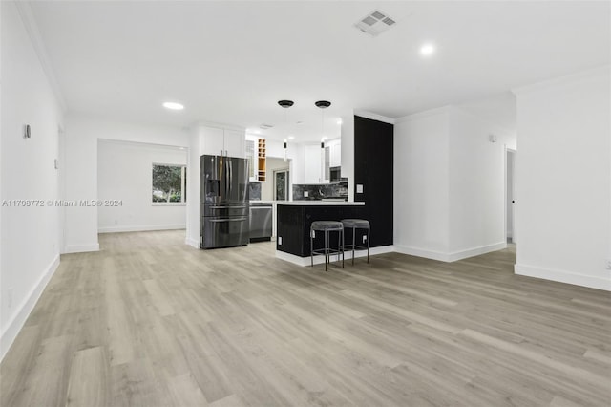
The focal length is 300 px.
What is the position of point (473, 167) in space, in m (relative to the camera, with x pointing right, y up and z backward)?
(2.95, 0.63, -5.24)

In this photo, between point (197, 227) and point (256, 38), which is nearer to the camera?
point (256, 38)

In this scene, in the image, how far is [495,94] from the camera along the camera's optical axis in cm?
420

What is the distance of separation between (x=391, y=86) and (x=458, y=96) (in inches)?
44.8

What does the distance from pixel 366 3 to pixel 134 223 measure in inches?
359

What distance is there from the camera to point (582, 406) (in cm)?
146

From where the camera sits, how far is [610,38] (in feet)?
9.00

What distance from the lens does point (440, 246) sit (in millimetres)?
4918

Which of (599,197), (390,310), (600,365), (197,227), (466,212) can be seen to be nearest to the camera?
(600,365)

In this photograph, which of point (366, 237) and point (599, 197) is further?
point (366, 237)

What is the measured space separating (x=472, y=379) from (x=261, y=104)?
173 inches

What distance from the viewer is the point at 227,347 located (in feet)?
6.63

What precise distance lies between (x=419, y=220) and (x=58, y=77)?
5678 mm

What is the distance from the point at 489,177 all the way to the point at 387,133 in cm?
208

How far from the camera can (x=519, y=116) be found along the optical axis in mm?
4023

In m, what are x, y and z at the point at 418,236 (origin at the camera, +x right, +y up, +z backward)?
(2.01, -0.58, -5.28)

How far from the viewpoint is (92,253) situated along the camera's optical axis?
17.8 feet

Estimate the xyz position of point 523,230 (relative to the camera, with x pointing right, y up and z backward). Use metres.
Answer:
(2.90, -0.36, -3.96)

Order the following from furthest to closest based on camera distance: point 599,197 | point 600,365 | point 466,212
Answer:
point 466,212 → point 599,197 → point 600,365

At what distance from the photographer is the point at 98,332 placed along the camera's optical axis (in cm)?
226

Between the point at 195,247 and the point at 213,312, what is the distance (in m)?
3.73

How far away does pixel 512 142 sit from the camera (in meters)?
6.32
